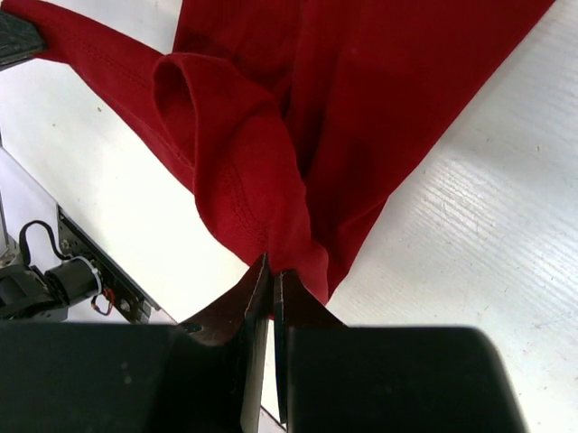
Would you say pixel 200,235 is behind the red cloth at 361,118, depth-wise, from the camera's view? Yes.
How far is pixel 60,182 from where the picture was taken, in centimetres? 51.9 centimetres.
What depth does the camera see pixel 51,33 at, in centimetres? 18.8 centimetres.
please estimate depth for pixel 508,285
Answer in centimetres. 22.4 centimetres.
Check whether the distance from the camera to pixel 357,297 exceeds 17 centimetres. Yes.
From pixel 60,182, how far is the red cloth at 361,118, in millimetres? 489 millimetres.
